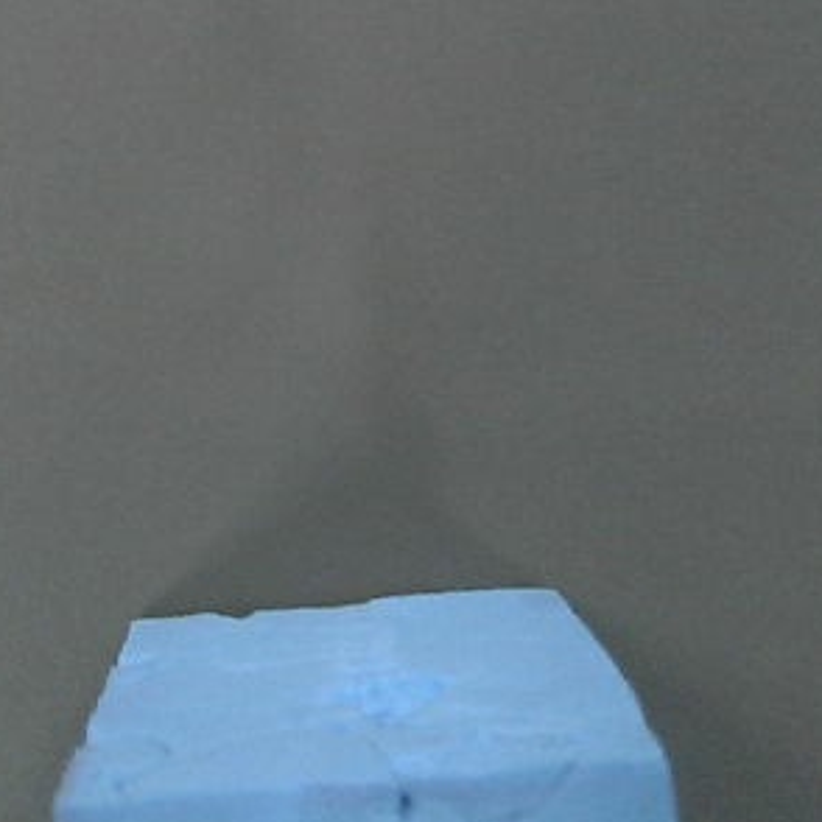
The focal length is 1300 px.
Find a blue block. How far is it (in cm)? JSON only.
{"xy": [448, 739], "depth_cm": 13.6}
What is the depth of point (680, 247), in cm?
19.1
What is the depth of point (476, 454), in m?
0.191
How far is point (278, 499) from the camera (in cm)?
19.2
